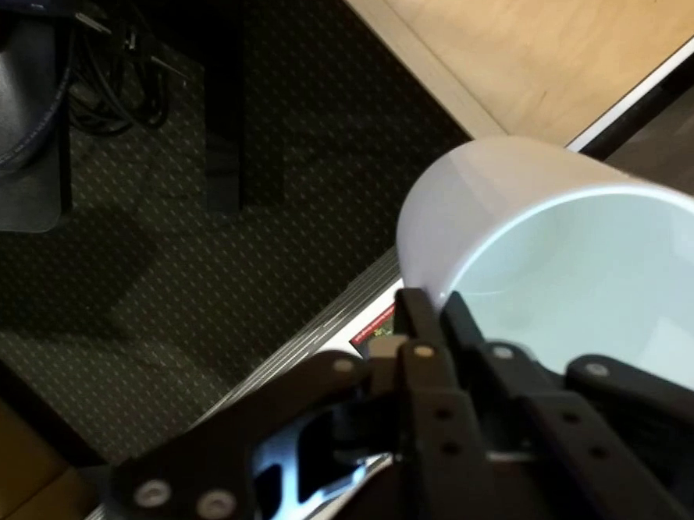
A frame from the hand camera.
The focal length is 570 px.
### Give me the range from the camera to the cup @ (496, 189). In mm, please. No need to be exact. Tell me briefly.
Close to 172 mm.

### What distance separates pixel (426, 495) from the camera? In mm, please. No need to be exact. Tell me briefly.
About 75 mm from the camera.

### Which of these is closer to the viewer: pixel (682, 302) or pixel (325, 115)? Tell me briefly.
Pixel (682, 302) is nearer.

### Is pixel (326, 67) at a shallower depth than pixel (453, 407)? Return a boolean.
False

